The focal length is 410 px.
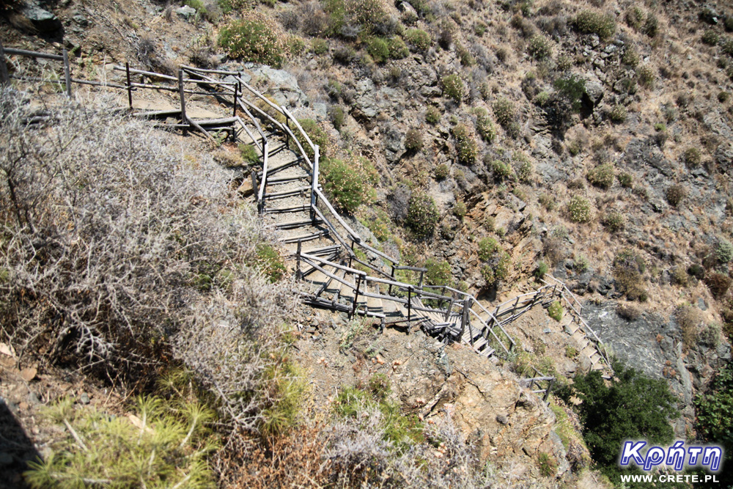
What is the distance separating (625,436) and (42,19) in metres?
19.3

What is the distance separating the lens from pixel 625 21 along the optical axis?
2664cm

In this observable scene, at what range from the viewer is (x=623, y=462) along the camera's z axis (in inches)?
483

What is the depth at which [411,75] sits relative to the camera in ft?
55.7

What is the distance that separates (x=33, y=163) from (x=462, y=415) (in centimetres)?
725

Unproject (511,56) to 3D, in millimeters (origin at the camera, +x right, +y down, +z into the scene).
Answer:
(7885, -10261, 22109)

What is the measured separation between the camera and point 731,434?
16641mm

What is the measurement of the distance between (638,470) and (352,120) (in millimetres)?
14880

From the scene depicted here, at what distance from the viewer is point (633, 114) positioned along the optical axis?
79.3 feet

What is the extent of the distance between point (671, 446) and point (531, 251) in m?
8.11

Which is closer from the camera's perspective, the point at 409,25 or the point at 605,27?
the point at 409,25

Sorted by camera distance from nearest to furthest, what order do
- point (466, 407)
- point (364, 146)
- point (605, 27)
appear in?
1. point (466, 407)
2. point (364, 146)
3. point (605, 27)

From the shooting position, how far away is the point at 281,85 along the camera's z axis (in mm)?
12680

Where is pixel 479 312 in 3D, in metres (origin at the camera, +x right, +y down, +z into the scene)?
(4.30, 2.59, 15.41)

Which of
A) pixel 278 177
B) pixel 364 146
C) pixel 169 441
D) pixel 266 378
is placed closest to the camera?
pixel 169 441

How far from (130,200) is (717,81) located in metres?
34.8

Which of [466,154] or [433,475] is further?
[466,154]

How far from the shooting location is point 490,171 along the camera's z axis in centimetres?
1706

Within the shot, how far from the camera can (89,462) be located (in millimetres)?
3178

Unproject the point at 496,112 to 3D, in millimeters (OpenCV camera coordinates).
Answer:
(6205, -6293, 19359)

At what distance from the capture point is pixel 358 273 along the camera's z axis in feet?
24.3

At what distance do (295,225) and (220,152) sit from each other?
2419mm

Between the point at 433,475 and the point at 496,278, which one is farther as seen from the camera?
the point at 496,278
